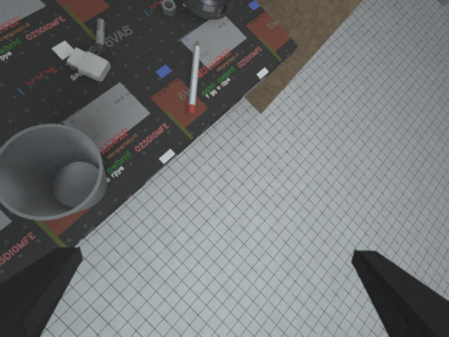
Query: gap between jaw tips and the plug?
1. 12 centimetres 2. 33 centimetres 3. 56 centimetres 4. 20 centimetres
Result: 2
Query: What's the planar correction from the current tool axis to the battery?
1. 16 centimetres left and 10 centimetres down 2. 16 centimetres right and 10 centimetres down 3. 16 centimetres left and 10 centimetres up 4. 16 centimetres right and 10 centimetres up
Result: 3
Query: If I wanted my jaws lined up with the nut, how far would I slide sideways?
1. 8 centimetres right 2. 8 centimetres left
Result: 2
